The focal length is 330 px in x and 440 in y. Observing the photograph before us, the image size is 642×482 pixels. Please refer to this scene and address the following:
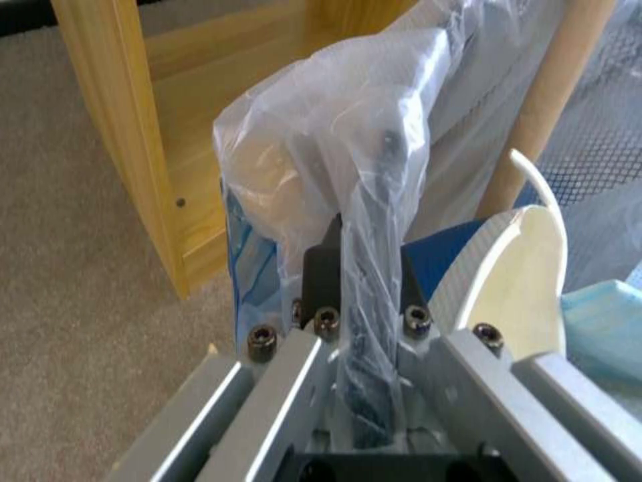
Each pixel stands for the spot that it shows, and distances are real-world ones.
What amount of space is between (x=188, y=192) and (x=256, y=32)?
382mm

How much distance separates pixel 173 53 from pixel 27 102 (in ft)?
0.95

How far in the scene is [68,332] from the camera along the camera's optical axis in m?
0.47

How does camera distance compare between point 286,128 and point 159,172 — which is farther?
point 159,172

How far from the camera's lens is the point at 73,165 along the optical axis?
23.39 inches

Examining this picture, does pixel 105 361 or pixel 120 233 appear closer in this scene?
pixel 105 361

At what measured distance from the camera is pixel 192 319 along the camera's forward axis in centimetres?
52.1

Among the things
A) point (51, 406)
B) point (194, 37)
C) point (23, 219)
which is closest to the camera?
point (51, 406)

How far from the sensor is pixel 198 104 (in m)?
0.61

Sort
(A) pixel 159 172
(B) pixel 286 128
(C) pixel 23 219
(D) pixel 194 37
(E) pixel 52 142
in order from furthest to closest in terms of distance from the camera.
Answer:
1. (D) pixel 194 37
2. (E) pixel 52 142
3. (C) pixel 23 219
4. (A) pixel 159 172
5. (B) pixel 286 128

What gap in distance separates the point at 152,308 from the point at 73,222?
0.616ft

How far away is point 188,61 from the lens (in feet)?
2.14

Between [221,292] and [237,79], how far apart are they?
0.33 m

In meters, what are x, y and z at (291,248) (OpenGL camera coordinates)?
(-0.012, -0.002, -0.139)

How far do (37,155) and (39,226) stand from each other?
12.5 cm

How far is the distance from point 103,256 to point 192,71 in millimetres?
313

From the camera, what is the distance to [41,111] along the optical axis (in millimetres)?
631

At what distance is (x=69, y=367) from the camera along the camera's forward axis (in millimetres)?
457

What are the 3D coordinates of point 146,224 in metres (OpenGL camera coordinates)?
(-0.285, 0.023, -0.534)

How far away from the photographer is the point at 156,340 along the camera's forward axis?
0.50 m

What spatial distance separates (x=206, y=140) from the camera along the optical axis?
0.57 meters

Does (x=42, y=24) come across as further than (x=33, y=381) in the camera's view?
Yes

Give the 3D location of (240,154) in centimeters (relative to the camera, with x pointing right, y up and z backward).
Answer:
(-3.5, 2.9, -14.4)
